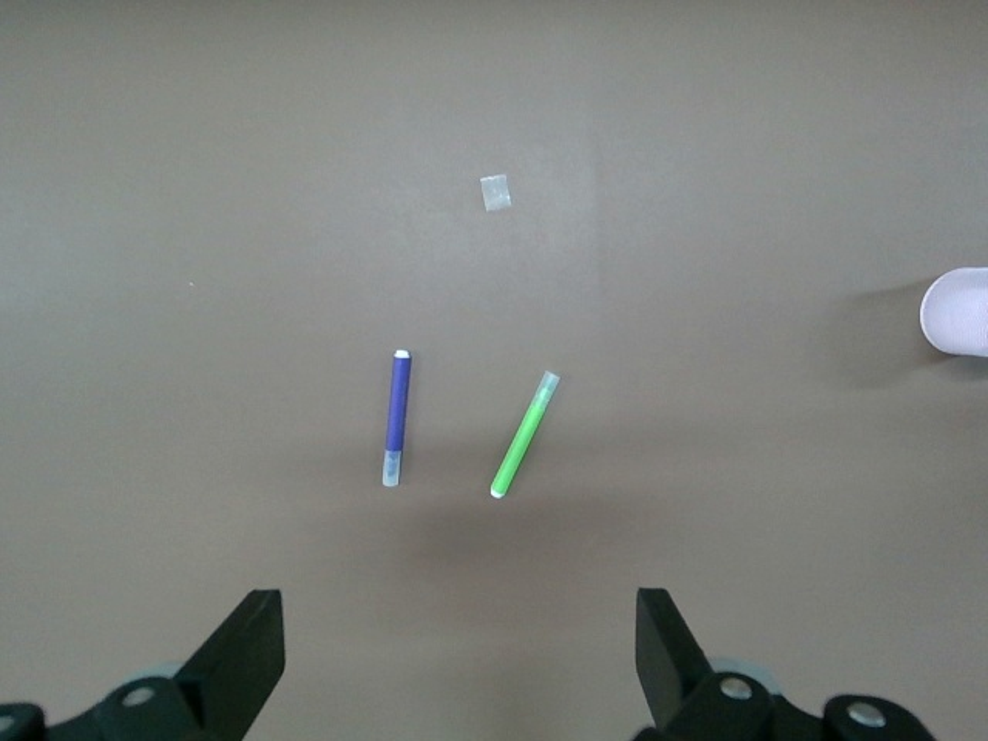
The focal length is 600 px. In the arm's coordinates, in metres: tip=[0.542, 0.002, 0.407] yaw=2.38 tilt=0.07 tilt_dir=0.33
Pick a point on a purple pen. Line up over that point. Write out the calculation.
Purple pen: pixel (403, 358)
Where the gripper would land: (501, 378)
Error right in the image: about -0.091 m
Error up in the image: about 0.022 m
Image right, in the arm's axes = (cos(yaw), sin(yaw)) = (cos(2.38), sin(2.38)) = (-0.724, 0.690)
Image up, in the arm's axes = (-sin(yaw), cos(yaw)) = (-0.690, -0.724)
Move = error right * image right + error up * image up = -0.091 * (-0.724, 0.690) + 0.022 * (-0.690, -0.724) = (0.051, -0.079) m
Target = tip + move = (0.542, 0.002) + (0.051, -0.079) = (0.593, -0.077) m
Distance to move = sqrt(0.051^2 + (-0.079)^2) = 0.094 m
Lined up before the move (within 0.02 m)? 0.094 >= 0.02, so no
